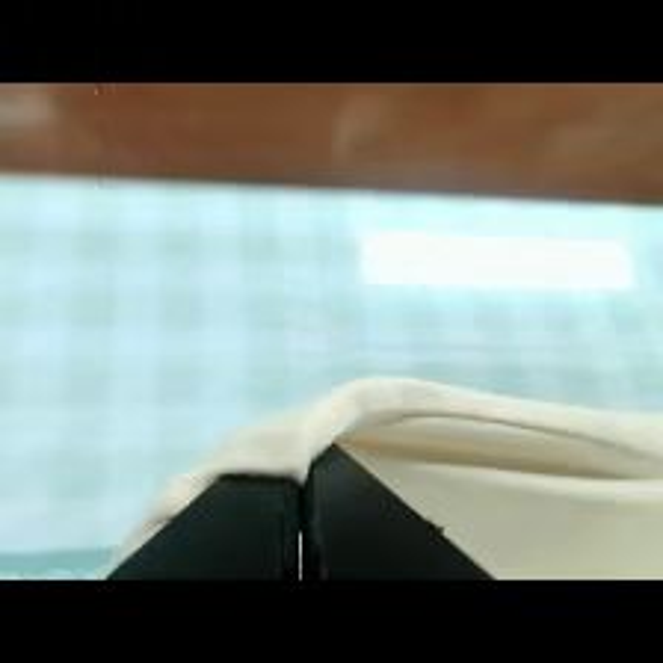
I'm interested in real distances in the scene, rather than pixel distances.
measured distance the spot at pixel (66, 504) to the spot at pixel (631, 241) = 654 millimetres.
nearer the camera, the spot at pixel (179, 244) or the spot at pixel (66, 504) = The spot at pixel (66, 504).
the spot at pixel (81, 291) vs the spot at pixel (22, 475) farther = The spot at pixel (81, 291).
range to the spot at pixel (161, 267) = 657 millimetres.
camera range to the spot at pixel (143, 389) = 596 millimetres.
